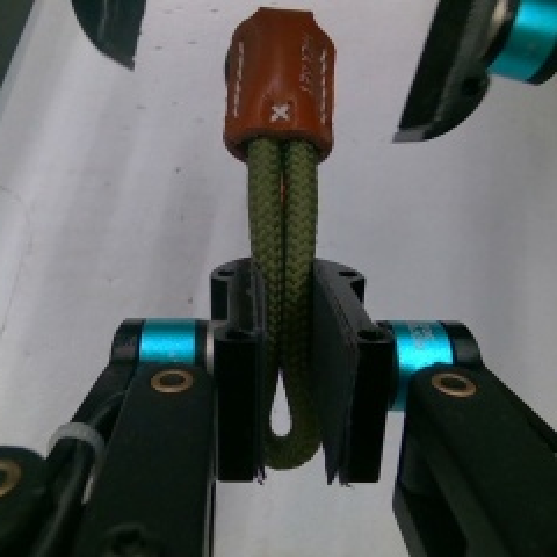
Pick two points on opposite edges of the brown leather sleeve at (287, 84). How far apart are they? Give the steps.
True span: about 2.0 cm
Endpoints: (228, 82), (332, 86)
Span in the image = sqrt((332 - 228)^2 + (86 - 82)^2) = 104 px
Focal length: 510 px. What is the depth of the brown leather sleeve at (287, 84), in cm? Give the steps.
Depth = focal length * true span / span in the image = 510 * 2.0 / 104 = 9.8 cm
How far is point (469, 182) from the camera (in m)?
0.249
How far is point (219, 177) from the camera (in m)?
0.250
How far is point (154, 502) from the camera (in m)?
0.047
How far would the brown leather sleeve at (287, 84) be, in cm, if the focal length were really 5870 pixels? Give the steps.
Depth = focal length * true span / span in the image = 5870 * 2.0 / 104 = 112.9 cm
